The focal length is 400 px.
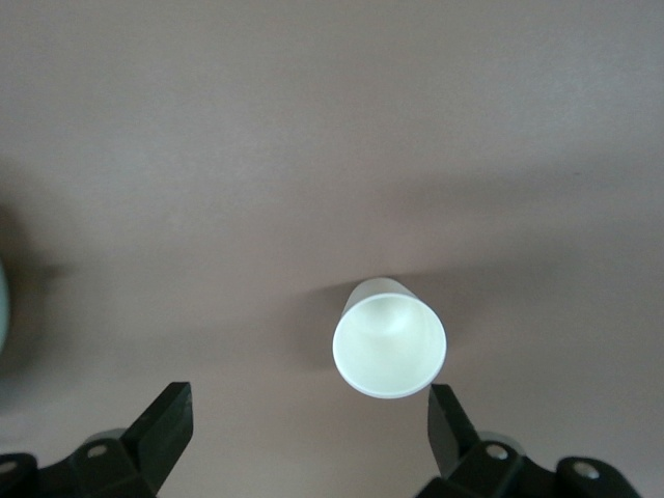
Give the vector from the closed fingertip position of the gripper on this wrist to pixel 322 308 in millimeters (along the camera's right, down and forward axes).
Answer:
(-1, -13, 197)

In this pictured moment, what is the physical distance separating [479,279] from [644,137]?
0.173 m

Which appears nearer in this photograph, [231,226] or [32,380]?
[231,226]

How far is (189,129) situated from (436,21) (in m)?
0.216

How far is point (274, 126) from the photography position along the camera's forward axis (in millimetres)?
331

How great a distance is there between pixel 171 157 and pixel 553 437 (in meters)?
0.433

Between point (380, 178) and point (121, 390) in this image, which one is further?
point (121, 390)

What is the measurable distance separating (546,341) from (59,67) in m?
0.478

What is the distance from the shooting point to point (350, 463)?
0.392 m

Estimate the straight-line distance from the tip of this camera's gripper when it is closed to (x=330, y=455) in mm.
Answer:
264

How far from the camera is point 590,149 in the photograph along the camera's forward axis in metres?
0.327

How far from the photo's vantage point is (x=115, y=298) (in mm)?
366

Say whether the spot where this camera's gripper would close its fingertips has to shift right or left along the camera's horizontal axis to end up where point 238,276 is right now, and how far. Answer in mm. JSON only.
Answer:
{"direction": "left", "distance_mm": 76}

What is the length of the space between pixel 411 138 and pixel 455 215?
0.245ft

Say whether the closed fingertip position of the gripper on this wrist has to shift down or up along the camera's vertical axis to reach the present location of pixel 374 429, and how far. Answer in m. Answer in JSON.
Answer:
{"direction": "down", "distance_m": 0.106}

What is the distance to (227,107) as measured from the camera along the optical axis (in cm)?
32.9

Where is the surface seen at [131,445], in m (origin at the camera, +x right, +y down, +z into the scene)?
(-0.058, 0.055, 0.114)

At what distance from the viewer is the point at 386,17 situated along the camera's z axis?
1.025 feet

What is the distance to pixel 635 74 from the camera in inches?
12.40

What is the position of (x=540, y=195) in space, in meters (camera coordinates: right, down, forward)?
(0.172, -0.049, 0.336)

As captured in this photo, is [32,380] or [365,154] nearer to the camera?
[365,154]

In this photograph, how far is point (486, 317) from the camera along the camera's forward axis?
35.8 centimetres

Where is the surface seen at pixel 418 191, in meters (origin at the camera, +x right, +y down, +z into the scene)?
(0.070, -0.052, 0.338)

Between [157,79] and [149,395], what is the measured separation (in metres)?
0.287

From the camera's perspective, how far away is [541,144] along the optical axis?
328 millimetres
